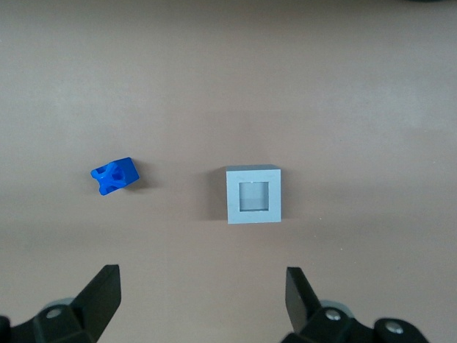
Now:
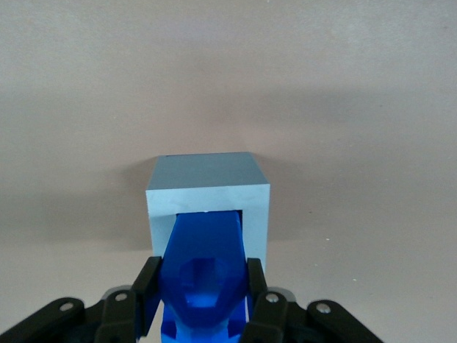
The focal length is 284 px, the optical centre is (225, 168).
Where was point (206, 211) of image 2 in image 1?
[252, 182]
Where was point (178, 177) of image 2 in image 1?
[239, 169]
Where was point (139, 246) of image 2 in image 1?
[216, 217]
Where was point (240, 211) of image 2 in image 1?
[267, 182]
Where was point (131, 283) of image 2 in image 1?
[205, 242]
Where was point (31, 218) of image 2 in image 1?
[160, 198]
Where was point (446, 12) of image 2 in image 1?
[365, 95]
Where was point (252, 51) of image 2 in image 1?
[272, 115]
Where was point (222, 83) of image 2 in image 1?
[258, 130]
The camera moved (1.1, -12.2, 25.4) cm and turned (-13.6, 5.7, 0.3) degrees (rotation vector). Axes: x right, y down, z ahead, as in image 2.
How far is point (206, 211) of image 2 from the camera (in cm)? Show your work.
In image 1: (252, 182)
Lens distortion: small
Without the rotation = (252, 182) rotated by (13.6, -5.7, -0.3) degrees = (224, 114)
Parallax in y = 114 − 211 = -97 px
Pixels from centre = 114 − 168 = -54 px
Depth = (focal length × move down − pixels from centre × move ahead) / parallax = (284 × (-12.2) − (-54) × 25.4) / (-97) = (-3464.8 − (-1371.6)) / (-97) = -2093.2 / (-97) = 21.6 cm
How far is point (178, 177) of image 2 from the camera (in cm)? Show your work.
In image 1: (239, 169)
Lens distortion: small
Without the rotation = (239, 169) rotated by (13.6, -5.7, -0.3) degrees = (210, 100)
Parallax in y = 100 − 177 = -77 px
Pixels from centre = 100 − 168 = -68 px
Depth = (focal length × move down − pixels from centre × move ahead) / parallax = (284 × (-12.2) − (-68) × 25.4) / (-77) = (-3464.8 − (-1727.2)) / (-77) = -1737.6 / (-77) = 22.6 cm
